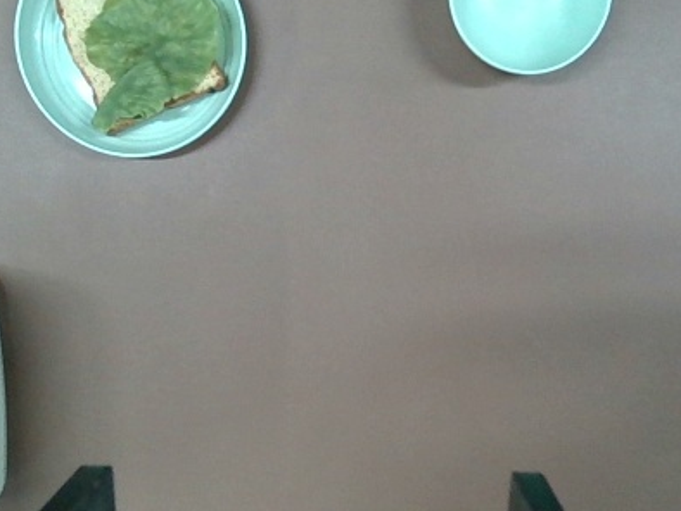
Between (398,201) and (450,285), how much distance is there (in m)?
0.094

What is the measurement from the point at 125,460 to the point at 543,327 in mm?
427

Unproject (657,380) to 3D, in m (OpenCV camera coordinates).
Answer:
(0.310, 0.122, 0.645)

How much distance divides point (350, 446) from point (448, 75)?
1.198 ft

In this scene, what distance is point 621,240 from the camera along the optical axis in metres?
0.626

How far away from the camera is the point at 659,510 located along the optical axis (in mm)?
662

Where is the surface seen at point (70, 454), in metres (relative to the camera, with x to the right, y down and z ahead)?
(-0.264, 0.195, 0.657)

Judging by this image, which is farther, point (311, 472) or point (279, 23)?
point (311, 472)

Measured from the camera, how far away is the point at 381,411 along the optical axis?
65.0cm

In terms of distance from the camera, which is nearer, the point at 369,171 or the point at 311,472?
the point at 369,171

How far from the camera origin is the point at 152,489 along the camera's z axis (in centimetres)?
66.2

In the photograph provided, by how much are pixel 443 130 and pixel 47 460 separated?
49.7cm

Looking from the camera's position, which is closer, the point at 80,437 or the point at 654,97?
the point at 654,97

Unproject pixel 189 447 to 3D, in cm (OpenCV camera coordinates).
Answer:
(-14.8, 18.8, 65.6)

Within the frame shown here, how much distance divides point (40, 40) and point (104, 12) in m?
0.066

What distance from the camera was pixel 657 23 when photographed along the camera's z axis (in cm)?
59.8

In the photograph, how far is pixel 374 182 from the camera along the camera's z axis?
24.37 inches

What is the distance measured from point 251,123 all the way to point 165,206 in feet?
0.364

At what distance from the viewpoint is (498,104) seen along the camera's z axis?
1.997ft

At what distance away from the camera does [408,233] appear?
62.6 cm

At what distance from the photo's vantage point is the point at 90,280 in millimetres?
633
